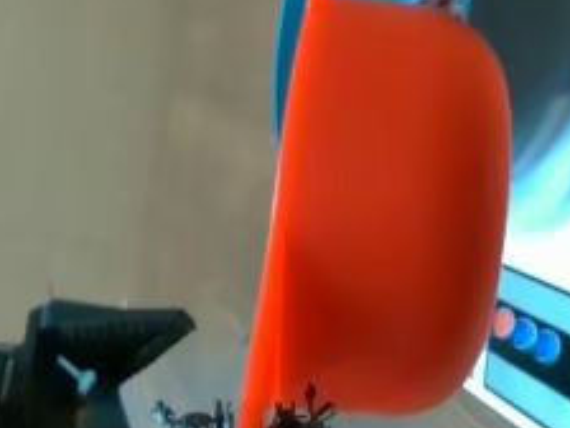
distance to the point at [31, 215] minus distance to the point at [561, 360] - 754 mm
estimated 3D distance, the point at [87, 24] to the point at [243, 118] - 356 mm
the point at [166, 278] distance from lens - 974 mm
direct distance the point at [156, 72]–the point at [143, 52] - 32 mm
measured depth of the point at [156, 72] - 1074 mm
the point at [243, 118] distance from viewpoint - 776 mm
